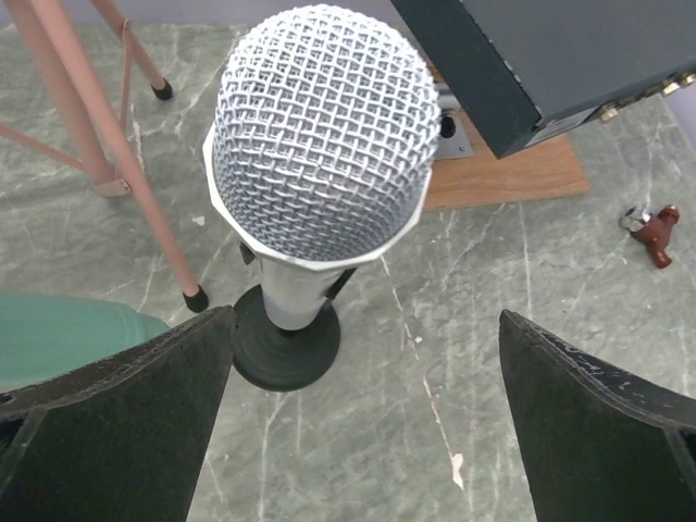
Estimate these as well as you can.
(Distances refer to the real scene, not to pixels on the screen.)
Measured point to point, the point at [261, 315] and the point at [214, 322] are 31.8 cm apart.
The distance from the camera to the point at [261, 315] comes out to 44.8 cm.
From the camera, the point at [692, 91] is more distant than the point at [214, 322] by 64.2 cm.
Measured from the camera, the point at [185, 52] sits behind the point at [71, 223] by 10.9 cm.
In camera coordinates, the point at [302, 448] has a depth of 43.1 cm.
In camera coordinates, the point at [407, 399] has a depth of 46.9 cm.
